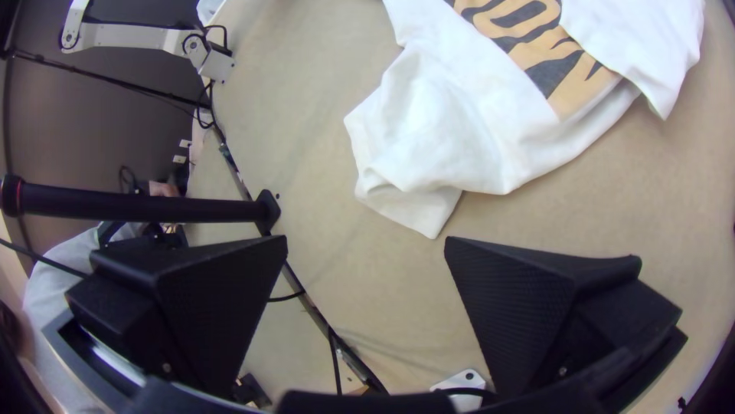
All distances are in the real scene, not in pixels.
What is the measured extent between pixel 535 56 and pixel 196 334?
0.246 meters

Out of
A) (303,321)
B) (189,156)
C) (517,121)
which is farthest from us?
(189,156)

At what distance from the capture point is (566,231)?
0.164 meters

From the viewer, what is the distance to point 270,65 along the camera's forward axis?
0.370m

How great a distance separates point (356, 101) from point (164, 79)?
1.476 m

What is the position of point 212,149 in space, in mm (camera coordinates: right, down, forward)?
(-301, -52, 444)

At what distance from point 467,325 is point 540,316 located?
18.2 centimetres

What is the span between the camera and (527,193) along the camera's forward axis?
0.184 m

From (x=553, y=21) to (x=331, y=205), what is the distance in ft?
0.965

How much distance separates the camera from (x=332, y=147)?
0.945ft

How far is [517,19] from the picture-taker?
180 mm

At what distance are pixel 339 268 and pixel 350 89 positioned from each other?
0.197 meters

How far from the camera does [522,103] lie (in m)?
0.165

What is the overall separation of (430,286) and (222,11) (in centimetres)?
80.0

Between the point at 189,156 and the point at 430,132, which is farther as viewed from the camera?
the point at 189,156

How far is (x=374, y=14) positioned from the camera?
27.8 centimetres

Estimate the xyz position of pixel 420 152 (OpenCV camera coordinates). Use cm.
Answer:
(3.6, -1.6, 17.8)

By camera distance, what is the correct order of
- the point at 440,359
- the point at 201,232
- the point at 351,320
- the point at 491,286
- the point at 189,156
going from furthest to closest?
the point at 189,156, the point at 201,232, the point at 351,320, the point at 440,359, the point at 491,286

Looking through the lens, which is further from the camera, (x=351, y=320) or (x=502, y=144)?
(x=351, y=320)

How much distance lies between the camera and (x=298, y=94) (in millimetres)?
327

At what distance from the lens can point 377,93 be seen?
0.776ft

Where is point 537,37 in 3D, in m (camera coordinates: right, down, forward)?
(0.143, -0.116, 0.165)
